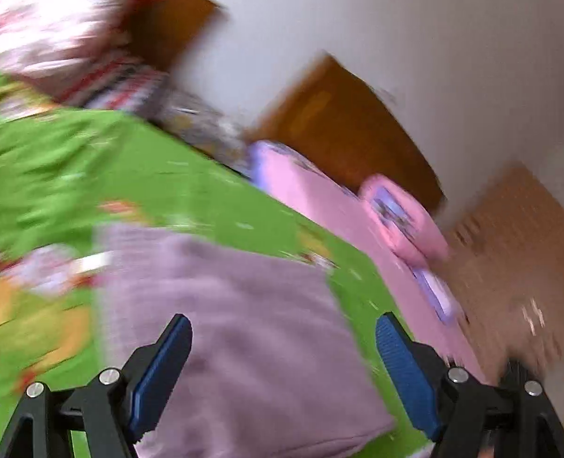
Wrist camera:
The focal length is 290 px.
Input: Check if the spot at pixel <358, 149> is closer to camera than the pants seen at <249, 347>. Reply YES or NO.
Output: NO
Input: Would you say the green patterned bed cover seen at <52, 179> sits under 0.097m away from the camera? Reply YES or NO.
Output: NO
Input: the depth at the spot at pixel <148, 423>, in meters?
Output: I'd estimate 0.065m.
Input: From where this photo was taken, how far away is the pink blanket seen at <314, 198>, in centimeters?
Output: It's 121.7cm away.
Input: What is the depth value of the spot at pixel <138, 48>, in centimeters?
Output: The depth is 113.2cm.
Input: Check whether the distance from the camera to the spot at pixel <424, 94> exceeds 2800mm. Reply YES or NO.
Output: NO
